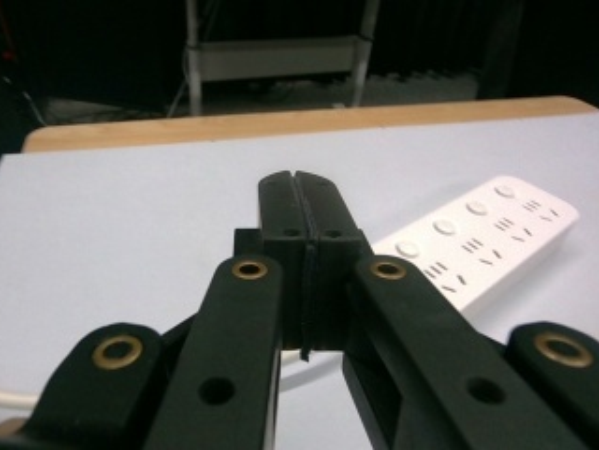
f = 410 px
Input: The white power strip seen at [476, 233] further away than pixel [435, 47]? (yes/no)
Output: No
